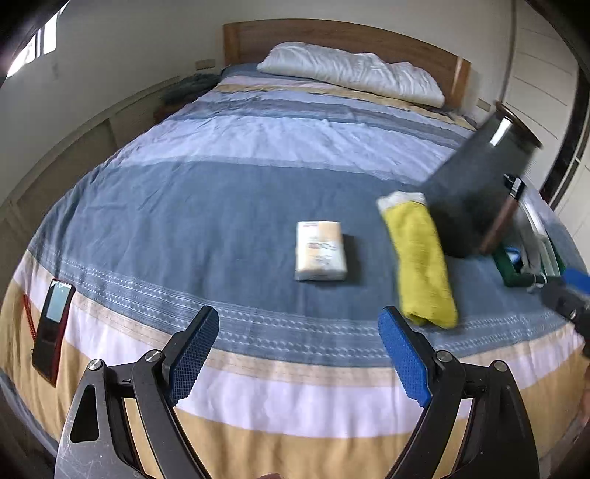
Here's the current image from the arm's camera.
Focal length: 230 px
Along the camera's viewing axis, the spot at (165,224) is 27.9 centimetres out.
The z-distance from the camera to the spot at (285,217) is 29.6 centimetres.
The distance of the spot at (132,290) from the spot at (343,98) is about 106.6 centimetres.
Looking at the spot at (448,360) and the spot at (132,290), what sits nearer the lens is the spot at (448,360).
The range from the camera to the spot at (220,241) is 26.5 centimetres.
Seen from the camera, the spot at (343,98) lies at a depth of 85.9 centimetres.
